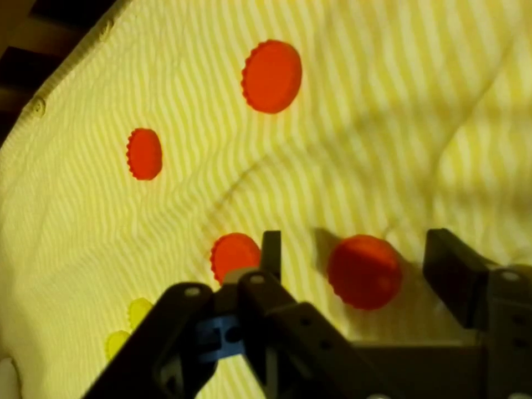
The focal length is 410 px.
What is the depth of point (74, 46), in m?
0.32
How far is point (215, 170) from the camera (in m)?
0.22
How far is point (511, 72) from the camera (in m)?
0.13
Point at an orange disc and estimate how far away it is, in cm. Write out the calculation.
Pixel: (272, 64)
Endpoints: (263, 112), (279, 41)
Apparent size = √((279 - 263)² + (112 - 41)²) = 73 px
Real size ≈ 3.2 cm
Distance from the camera = focal length · real size / apparent size = 410 · 3.2 / 73 = 18.0 cm
